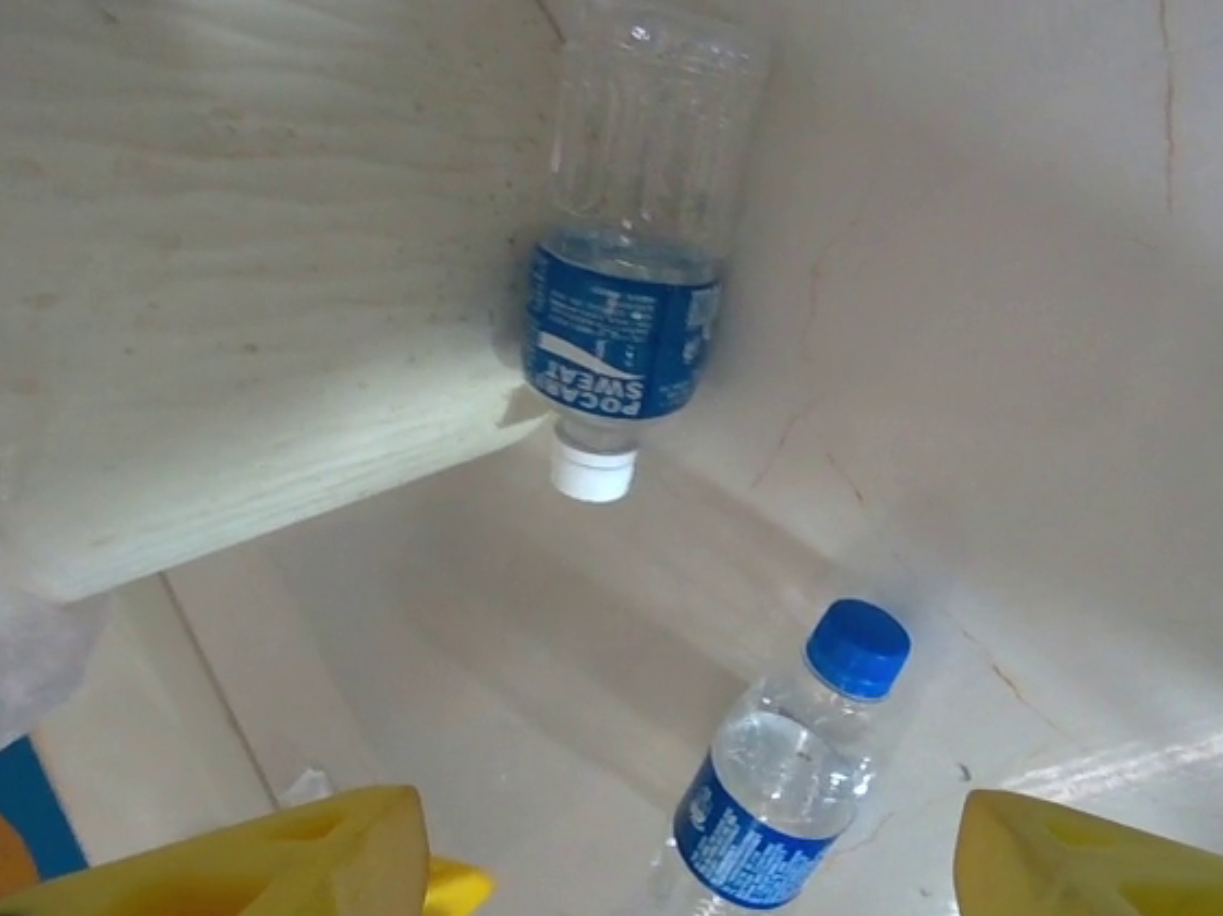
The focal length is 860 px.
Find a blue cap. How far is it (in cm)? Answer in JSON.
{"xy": [862, 644], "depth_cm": 26.4}
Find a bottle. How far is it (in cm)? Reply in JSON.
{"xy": [663, 81], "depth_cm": 23.5}
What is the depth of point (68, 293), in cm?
18.9
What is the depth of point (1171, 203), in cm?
21.2
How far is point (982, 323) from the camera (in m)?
0.250
